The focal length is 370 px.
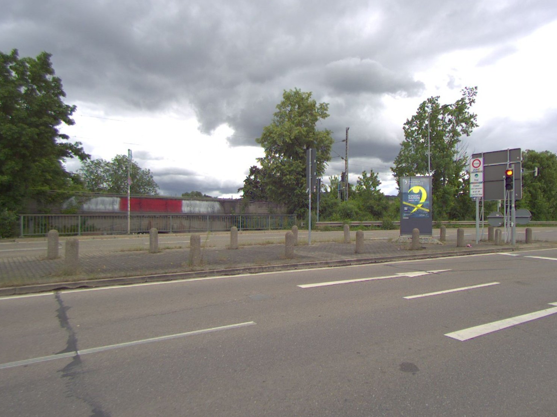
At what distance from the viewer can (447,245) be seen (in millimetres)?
13258

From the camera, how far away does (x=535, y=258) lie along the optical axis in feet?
38.3

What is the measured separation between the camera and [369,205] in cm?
3296

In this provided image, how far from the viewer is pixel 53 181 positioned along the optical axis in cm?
3660

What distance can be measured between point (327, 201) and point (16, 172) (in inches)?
837

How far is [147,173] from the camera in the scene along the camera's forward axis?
5165 cm

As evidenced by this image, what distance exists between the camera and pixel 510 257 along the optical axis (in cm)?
1181

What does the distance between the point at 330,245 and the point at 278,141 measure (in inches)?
553

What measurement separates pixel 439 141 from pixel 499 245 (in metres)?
26.4

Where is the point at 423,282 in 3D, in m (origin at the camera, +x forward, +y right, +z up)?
(7.67, 3.02, -1.49)

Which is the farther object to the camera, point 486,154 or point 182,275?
point 486,154

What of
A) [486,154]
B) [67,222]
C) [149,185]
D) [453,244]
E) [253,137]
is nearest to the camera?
[453,244]

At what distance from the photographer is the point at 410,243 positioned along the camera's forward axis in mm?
13254

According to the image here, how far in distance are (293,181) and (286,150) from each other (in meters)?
2.32

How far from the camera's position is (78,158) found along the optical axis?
1892 cm

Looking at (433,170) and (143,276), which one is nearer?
(143,276)

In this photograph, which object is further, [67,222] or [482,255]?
[67,222]

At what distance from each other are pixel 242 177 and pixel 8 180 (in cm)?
3092

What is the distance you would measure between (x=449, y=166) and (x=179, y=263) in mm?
36601

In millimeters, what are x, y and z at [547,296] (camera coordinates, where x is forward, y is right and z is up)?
(6580, 4808, -1513)

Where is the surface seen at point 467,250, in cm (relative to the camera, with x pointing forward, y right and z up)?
(1349, 693, -150)

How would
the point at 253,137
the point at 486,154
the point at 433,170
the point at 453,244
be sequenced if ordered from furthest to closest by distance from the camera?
the point at 433,170, the point at 253,137, the point at 486,154, the point at 453,244

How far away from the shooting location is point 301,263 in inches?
380
